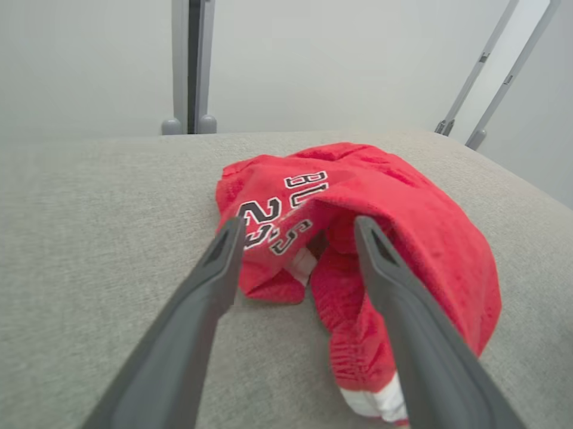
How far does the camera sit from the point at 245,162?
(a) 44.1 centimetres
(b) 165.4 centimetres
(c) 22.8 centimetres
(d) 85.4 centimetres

c

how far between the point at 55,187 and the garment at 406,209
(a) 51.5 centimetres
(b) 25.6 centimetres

b

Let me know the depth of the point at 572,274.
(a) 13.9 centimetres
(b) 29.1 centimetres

b

